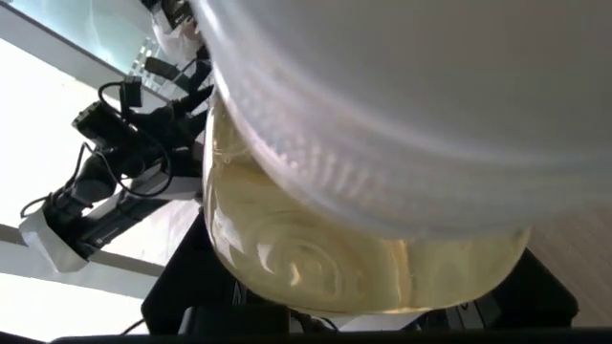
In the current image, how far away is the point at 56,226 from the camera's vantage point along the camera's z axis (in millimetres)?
499

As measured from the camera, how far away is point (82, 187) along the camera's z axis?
1.572 feet

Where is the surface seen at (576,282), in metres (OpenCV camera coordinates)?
(0.262, 0.108, 0.299)

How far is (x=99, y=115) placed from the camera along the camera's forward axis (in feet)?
1.45

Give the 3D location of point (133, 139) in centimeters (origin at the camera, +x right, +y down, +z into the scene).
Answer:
(-25.7, -4.7, 46.7)

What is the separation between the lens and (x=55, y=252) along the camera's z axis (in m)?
0.51

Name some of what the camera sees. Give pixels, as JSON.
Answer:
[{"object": "bottle", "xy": [362, 248]}, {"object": "cap", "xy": [430, 96]}]

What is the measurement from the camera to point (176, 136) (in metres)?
0.48

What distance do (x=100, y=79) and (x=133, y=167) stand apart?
6.432 ft

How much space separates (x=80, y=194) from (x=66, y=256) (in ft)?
0.40

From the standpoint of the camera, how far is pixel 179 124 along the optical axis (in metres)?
0.48

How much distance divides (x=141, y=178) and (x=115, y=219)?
93mm

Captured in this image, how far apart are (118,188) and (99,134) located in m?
0.10

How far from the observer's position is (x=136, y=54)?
2095 mm

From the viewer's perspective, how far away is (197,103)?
0.49 meters
